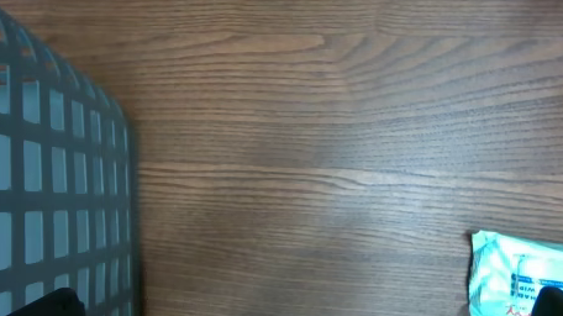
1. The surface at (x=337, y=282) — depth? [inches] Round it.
14
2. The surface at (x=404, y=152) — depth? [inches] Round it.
14
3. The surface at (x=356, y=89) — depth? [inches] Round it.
14
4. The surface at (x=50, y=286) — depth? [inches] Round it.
8
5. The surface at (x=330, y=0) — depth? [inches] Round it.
15
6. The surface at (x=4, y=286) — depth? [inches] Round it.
7
